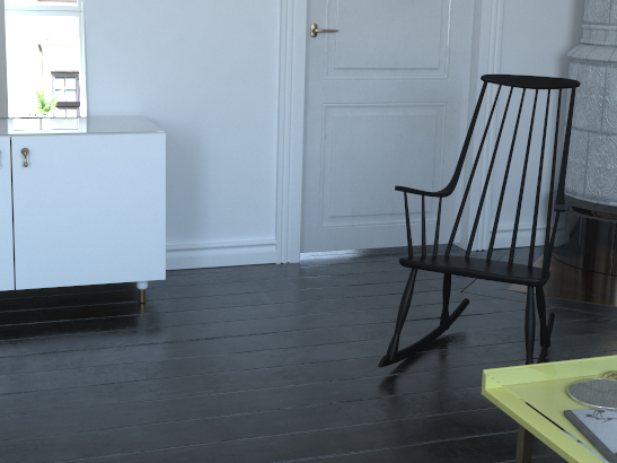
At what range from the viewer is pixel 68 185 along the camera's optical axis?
390 centimetres

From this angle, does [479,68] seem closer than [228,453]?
No

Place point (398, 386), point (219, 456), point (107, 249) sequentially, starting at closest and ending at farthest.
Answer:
point (219, 456)
point (398, 386)
point (107, 249)

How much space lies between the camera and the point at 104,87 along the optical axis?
4412mm

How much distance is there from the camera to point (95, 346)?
12.1ft

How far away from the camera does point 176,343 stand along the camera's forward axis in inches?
147

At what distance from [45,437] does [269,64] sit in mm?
2264

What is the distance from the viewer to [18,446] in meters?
2.89

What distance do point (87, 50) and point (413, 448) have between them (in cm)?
238

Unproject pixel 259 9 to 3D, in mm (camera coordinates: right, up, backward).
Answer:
(-225, 1028, -4560)

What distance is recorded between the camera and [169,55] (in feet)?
14.7

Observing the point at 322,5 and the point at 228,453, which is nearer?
the point at 228,453

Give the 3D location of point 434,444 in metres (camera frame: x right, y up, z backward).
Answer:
(0.37, -0.63, -2.98)

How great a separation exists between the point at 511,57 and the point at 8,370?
2961 millimetres

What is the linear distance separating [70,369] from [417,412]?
121 cm

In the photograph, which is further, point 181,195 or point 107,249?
point 181,195

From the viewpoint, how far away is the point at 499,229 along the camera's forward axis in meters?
5.24

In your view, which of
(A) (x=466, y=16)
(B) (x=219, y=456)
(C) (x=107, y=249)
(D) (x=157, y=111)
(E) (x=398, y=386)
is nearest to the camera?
(B) (x=219, y=456)

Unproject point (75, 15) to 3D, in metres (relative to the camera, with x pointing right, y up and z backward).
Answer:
(-1.02, 0.94, -4.28)

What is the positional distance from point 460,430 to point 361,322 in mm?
1023

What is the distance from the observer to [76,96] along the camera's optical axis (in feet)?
14.2

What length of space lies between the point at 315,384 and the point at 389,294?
3.62ft

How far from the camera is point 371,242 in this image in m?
5.09
